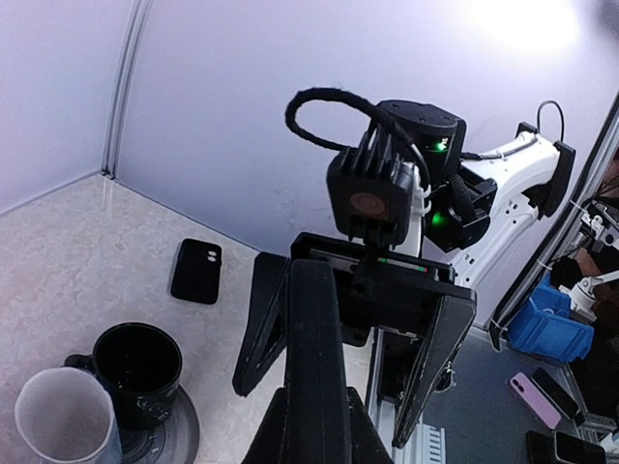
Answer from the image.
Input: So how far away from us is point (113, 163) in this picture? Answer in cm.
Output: 76.6 cm from the camera.
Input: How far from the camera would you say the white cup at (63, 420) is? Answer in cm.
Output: Its depth is about 21.5 cm.
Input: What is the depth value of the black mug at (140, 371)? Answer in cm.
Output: 33.5 cm, roughly.
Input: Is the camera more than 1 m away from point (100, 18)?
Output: No
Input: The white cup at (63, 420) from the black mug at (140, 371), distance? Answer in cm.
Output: Around 12.3 cm, point to point.
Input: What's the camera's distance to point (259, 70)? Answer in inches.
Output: Its depth is about 24.1 in.
